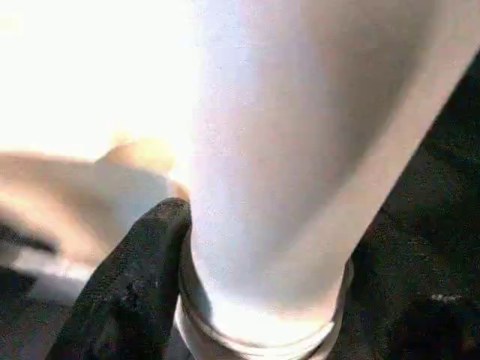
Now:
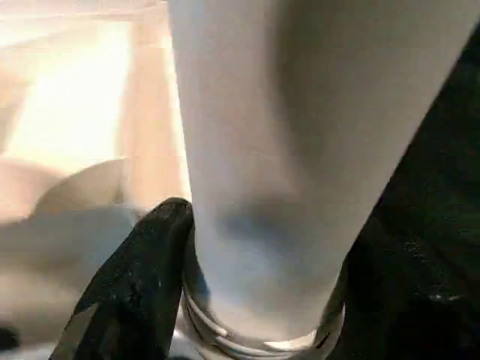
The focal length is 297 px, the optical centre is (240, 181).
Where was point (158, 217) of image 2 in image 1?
on the gripper
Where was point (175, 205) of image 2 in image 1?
on the gripper
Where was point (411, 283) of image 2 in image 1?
on the gripper
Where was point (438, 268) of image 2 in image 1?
on the gripper
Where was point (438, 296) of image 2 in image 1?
on the gripper
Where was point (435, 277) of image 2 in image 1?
on the gripper
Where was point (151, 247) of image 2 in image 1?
on the gripper
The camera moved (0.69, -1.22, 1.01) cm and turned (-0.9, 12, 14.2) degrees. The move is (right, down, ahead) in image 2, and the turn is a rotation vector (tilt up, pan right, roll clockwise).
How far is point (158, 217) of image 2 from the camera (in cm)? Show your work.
In image 1: it moves with the camera, so can't triangulate
Estimated depth ≈ 8.7 cm
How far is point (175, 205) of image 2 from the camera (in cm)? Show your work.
In image 1: it moves with the camera, so can't triangulate
Estimated depth ≈ 9.2 cm
